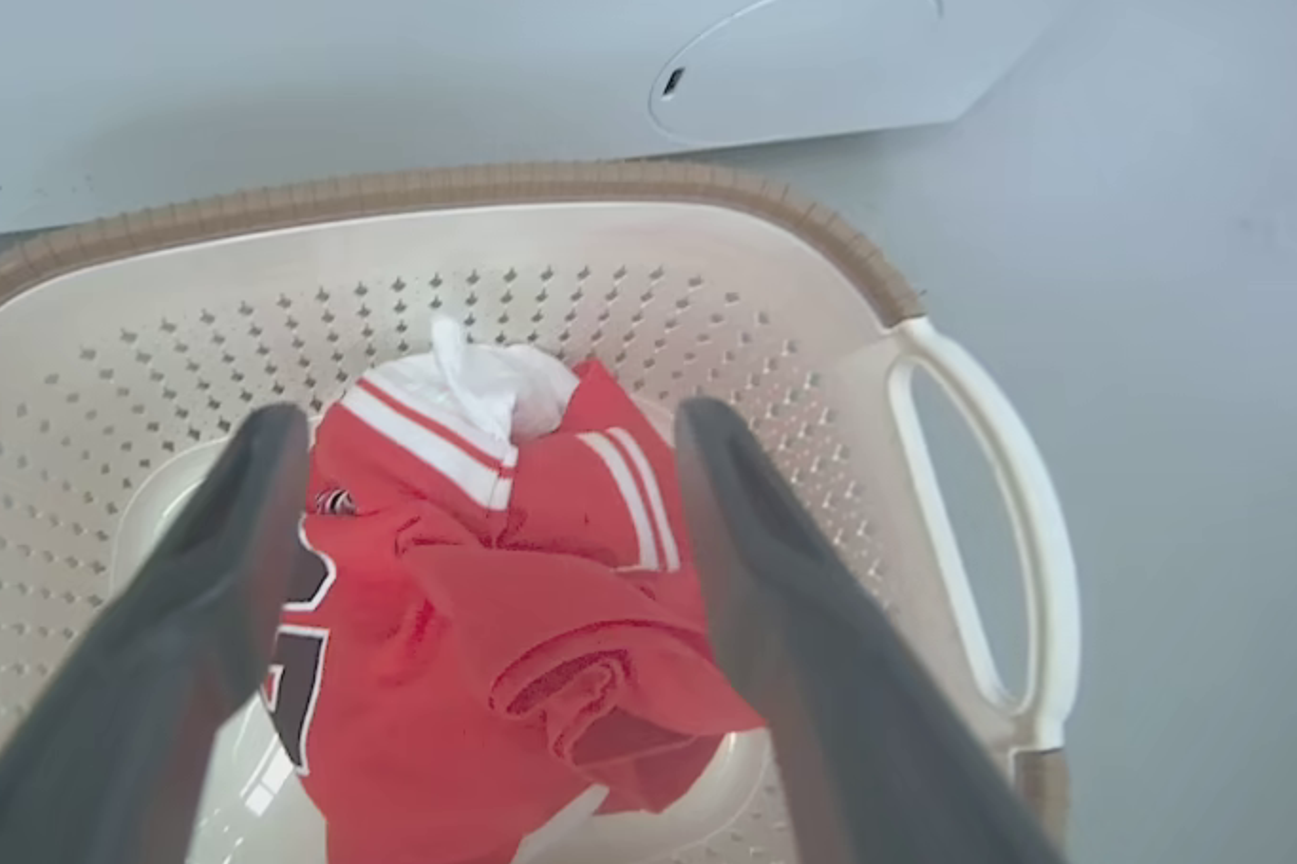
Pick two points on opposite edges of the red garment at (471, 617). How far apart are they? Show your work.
Real size ≈ 14.1 cm
Edges: (395, 390), (542, 825)
Size in pixels = √((542 - 395)² + (825 - 390)²) = 459 px
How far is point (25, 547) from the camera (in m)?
0.31
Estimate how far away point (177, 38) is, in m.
0.29
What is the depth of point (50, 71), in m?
0.29
